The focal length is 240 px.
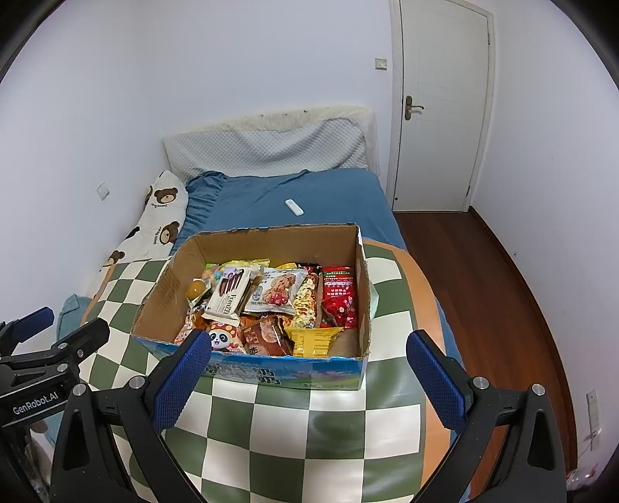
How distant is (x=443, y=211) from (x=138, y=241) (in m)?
2.333

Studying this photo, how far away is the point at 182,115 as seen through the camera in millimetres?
1308

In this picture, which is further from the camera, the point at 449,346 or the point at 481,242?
the point at 481,242

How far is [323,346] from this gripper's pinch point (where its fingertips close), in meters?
0.185

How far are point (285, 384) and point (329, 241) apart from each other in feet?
0.828

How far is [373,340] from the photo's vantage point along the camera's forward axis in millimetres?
339

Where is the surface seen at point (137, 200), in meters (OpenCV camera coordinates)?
(-1.071, -0.378, 1.201)

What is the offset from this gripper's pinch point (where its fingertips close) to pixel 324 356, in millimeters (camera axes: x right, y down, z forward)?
(21, 85, 158)

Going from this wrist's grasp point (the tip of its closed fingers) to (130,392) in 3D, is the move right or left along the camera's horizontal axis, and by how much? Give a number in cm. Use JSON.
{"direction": "left", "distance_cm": 6.2}

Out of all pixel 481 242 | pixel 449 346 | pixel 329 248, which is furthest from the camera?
pixel 481 242

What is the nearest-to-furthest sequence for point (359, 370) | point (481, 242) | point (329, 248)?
point (359, 370)
point (329, 248)
point (481, 242)

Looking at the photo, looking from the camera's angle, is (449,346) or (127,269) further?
(127,269)

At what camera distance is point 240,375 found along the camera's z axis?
0.291 metres

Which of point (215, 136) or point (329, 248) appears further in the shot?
point (215, 136)

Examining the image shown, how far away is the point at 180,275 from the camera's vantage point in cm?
41.4

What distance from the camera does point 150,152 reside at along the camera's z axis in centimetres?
127.2

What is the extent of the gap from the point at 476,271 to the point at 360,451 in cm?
162.7

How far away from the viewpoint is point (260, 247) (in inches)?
17.76

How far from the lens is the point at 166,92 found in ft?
3.783

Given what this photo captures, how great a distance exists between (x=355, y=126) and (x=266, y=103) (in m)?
0.608

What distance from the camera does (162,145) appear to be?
4.580 feet

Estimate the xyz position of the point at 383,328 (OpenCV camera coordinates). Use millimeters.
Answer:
(117, 105, 346)

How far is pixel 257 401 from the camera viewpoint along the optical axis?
298mm

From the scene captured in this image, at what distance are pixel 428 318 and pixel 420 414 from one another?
14.9 centimetres

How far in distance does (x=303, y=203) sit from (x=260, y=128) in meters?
0.641

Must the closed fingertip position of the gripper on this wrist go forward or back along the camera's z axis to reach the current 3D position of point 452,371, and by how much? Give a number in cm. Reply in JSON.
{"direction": "back", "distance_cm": 5.8}

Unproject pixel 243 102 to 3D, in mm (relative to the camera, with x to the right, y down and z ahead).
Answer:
(-427, -1054, 1304)
